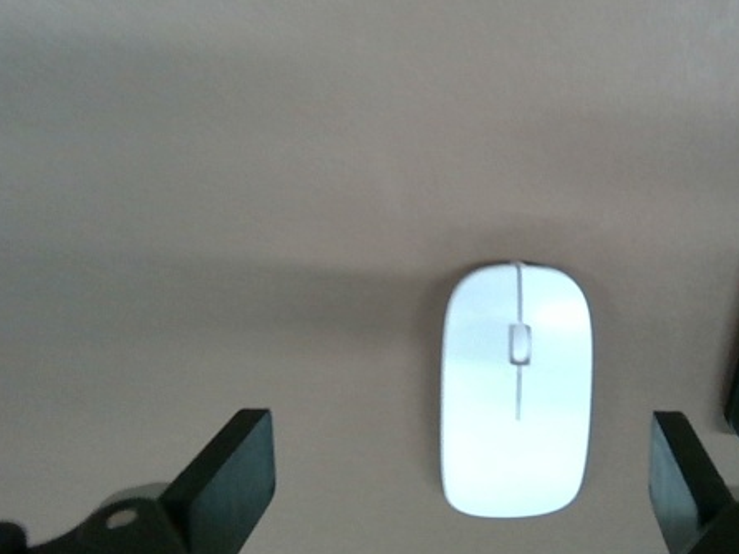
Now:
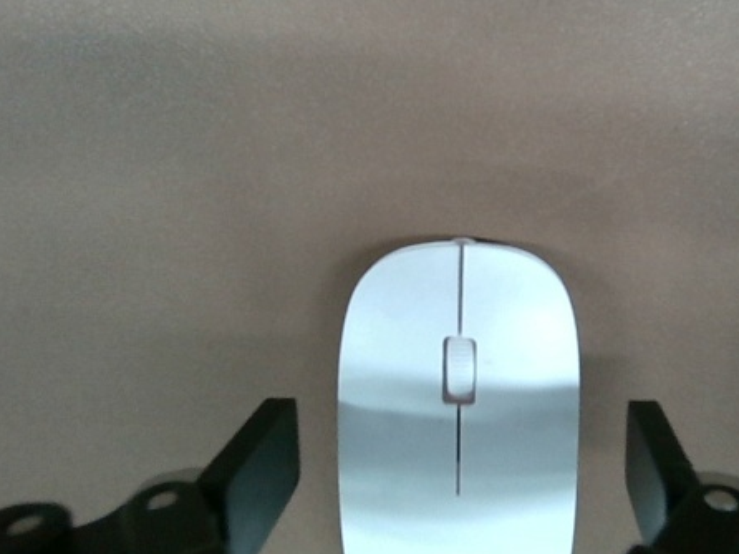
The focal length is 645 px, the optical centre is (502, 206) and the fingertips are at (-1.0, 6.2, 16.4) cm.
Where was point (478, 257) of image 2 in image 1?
[529, 276]
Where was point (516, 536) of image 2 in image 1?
[552, 446]
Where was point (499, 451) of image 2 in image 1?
[543, 394]
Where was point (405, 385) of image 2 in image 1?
[486, 354]
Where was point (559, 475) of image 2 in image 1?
[580, 407]
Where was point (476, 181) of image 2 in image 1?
[525, 226]
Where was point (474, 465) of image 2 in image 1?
[528, 402]
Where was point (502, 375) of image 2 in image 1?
[545, 348]
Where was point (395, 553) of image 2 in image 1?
[477, 458]
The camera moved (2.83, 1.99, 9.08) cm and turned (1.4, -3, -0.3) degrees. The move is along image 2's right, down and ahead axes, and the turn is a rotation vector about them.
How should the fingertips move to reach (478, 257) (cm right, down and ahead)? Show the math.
Match in image 1: (529, 276)
Lens distortion: small
Without the rotation = (529, 276) rotated by (-1.4, 3, 0.3) degrees = (563, 293)
Parallax in x = 563 − 478 = 85 px
Pixels from centre = 563 − 502 = 61 px
Depth = (focal length × move right − pixels from centre × move ahead) / parallax = (645 × 2.83 − 61 × 9.08) / 85 = (1825.35 − 553.88) / 85 = 1271.47 / 85 = 15.0 cm
Right of the camera = (x − centre x) × depth / focal length = (478 − 502) × 15.0 / 645 = -0.6 cm
Down from the camera = (y − centre y) × depth / focal length = (257 − 206) × 15.0 / 645 = 1.2 cm
Offset = (right, down, depth) − fingertips = (-0.6, 1.2, 15.0) − (-1.0, 6.2, 16.4) = (0.4, -5.0, -1.4) cm
Between the fingers? no
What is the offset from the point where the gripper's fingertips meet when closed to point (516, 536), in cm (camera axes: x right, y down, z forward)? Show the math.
Match in image 1: (552, 446)
Lens distortion: small
Without the rotation = (552, 446) rotated by (-1.4, 3, 0.3) degrees = (585, 466)
Parallax in y = 466 − 536 = -70 px
Pixels from centre = 466 − 206 = 260 px
Depth = (focal length × move down − pixels from centre × move ahead) / parallax = (645 × 1.99 − 260 × 9.08) / (-70) = (1283.55 − 2360.8) / (-70) = -1077.25 / (-70) = 15.4 cm
Right of the camera = (x − centre x) × depth / focal length = (516 − 502) × 15.4 / 645 = 0.3 cm
Down from the camera = (y − centre y) × depth / focal length = (536 − 206) × 15.4 / 645 = 7.9 cm
Offset = (right, down, depth) − fingertips = (0.3, 7.9, 15.4) − (-1.0, 6.2, 16.4) = (1.3, 1.7, -1.0) cm
Between the fingers? maybe
